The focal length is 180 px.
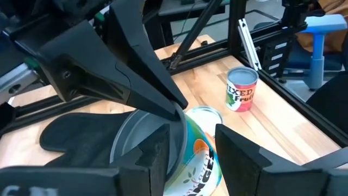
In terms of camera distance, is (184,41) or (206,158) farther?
(184,41)

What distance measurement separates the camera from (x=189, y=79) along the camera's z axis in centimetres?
52.2

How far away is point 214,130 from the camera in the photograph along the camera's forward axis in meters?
0.280

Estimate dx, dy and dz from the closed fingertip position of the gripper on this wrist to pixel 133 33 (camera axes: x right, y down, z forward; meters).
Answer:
(-0.037, -0.060, 0.001)

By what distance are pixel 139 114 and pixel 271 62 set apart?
2.117 ft

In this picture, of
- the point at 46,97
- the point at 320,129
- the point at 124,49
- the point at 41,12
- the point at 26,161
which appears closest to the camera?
the point at 41,12

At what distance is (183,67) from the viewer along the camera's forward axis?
21.43 inches

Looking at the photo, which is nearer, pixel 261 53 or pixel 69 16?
pixel 69 16

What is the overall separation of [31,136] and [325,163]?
656mm

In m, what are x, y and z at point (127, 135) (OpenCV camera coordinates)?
(-0.037, 0.027, 0.136)

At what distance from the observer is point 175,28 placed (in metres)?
0.906

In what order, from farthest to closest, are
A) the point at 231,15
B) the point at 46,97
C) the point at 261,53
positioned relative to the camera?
the point at 261,53 > the point at 46,97 > the point at 231,15

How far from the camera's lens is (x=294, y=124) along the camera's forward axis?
1.209 ft

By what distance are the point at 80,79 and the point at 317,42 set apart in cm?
94.6

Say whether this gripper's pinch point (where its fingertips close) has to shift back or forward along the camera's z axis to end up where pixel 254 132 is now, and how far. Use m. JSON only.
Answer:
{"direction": "forward", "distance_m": 0.261}

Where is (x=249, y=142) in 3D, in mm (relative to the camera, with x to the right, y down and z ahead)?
(33, 19, 79)

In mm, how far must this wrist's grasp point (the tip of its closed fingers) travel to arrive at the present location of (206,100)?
351

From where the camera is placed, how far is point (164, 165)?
8.4 centimetres

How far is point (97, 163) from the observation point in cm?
35.7

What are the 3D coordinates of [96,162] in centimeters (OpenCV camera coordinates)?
(-16.4, 12.8, 36.1)

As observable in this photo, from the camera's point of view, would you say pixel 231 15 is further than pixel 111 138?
Yes

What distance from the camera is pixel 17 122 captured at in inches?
18.88

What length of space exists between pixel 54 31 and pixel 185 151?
9.3cm

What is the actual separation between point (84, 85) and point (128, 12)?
0.183ft

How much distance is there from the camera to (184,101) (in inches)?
4.75

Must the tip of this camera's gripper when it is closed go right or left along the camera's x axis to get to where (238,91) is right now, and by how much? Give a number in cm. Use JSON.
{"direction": "right", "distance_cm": 12.2}

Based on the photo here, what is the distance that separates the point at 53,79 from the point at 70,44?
2.1 cm
